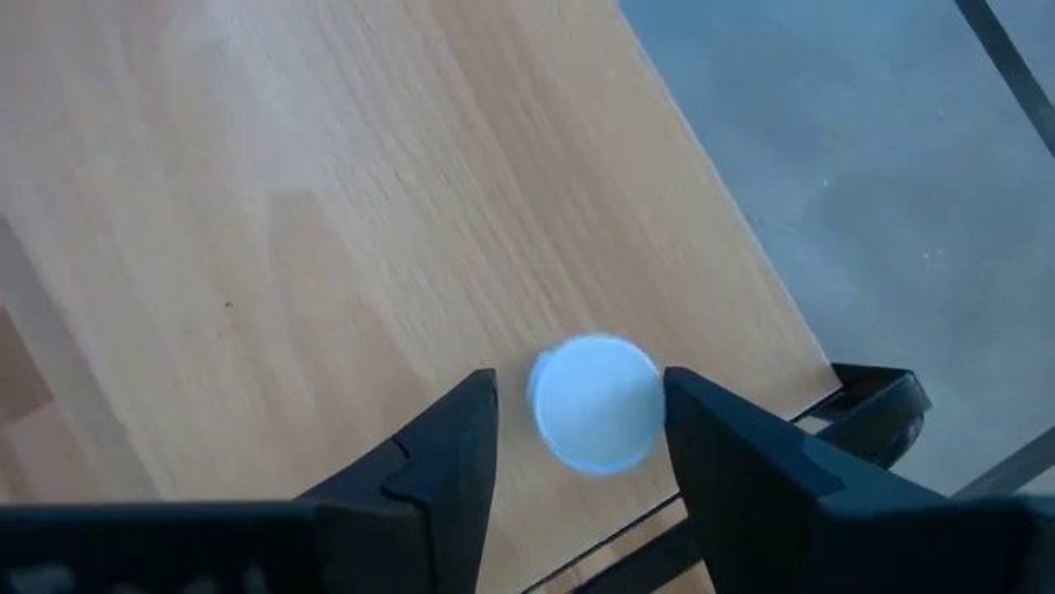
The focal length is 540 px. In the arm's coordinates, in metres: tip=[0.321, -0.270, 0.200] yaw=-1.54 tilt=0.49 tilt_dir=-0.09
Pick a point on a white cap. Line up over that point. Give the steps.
White cap: at (595, 385)
Spot straight below the gripper: (590, 387)
Gap right in the image ≈ 0.000 m
Gap up in the image ≈ 0.000 m
Image right, in the arm's axes = (cos(yaw), sin(yaw)) = (cos(-1.54), sin(-1.54)) = (0.031, -1.000)
Image up, in the arm's axes = (-sin(yaw), cos(yaw)) = (1.000, 0.031)
Move = gap right · image right + gap up · image up = 0.000 · (0.031, -1.000) + 0.000 · (1.000, 0.031) = (0.000, 0.000) m
New position = tip + move = (0.321, -0.270) + (0.000, 0.000) = (0.321, -0.270) m
Distance to move = √(0.000² + 0.000²) = 0.000 m
Already lined up (within 0.02 m)? 0.000 < 0.02, so yes
